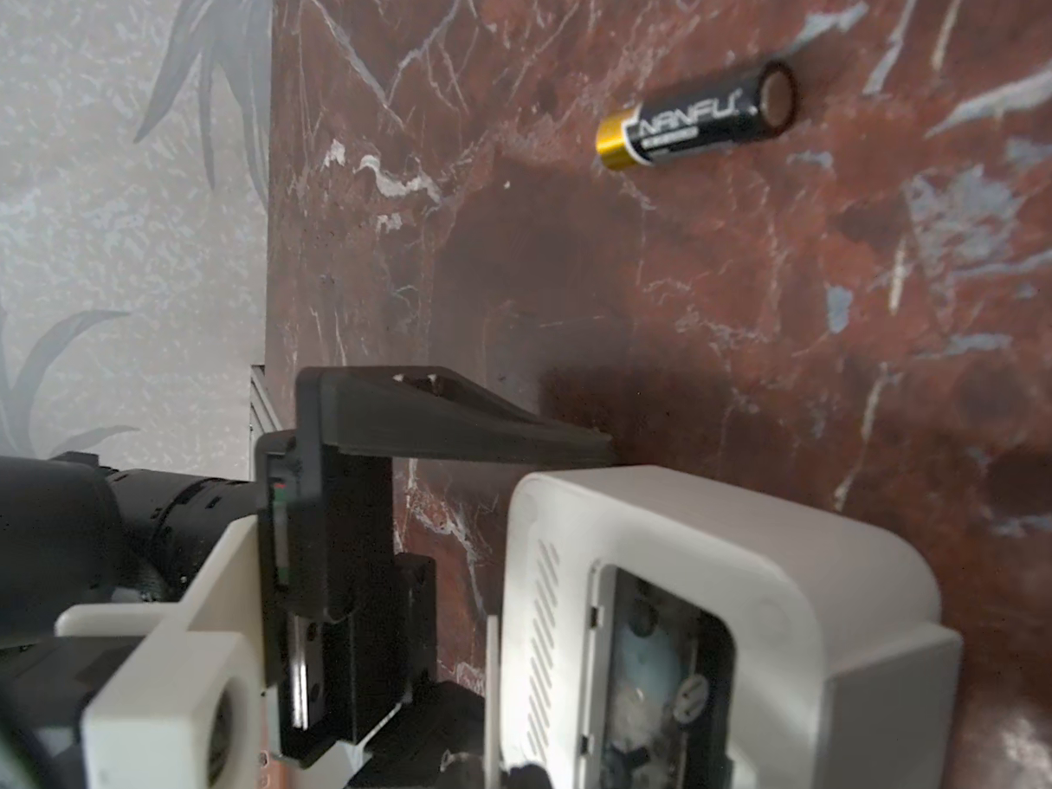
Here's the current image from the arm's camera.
> If a level laser beam moves downward across the image from its top, which of the battery at [732, 107] or the marble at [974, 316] does it cross first?
The battery
> If a tape measure were stretched from the marble to the battery at [732, 107], which way would it unroll in the image, left or right?
Left
> As a shutter curtain closes across the frame starting from the left, which is hidden last, the battery at [732, 107] or the marble?
The marble
> Treating the picture as a map oriented with south at the top, which is further south: the marble or the battery at [732, 107]?
The battery
